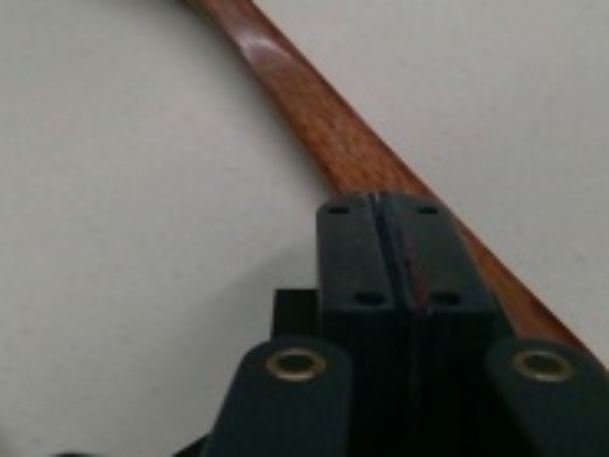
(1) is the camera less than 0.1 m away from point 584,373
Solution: Yes
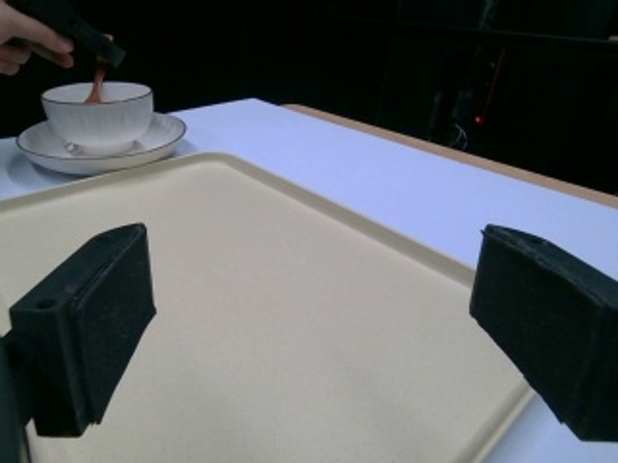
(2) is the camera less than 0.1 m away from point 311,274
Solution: No
